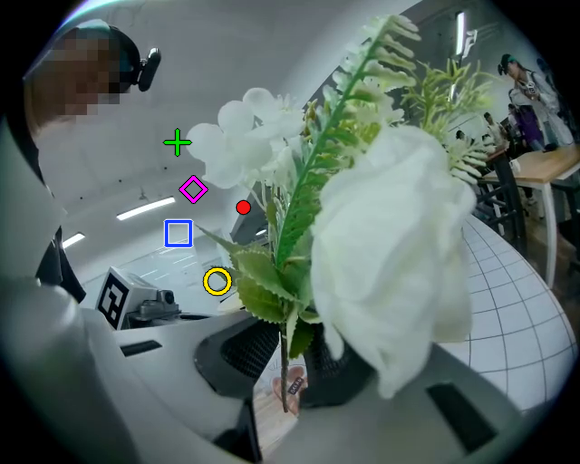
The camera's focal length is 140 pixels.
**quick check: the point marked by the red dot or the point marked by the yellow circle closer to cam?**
point marked by the red dot

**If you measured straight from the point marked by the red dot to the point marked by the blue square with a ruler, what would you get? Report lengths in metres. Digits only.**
1.97

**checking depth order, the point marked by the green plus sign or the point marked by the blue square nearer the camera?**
point marked by the green plus sign

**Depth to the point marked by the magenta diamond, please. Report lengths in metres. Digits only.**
2.94

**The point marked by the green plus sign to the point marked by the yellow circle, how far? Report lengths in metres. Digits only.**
3.29

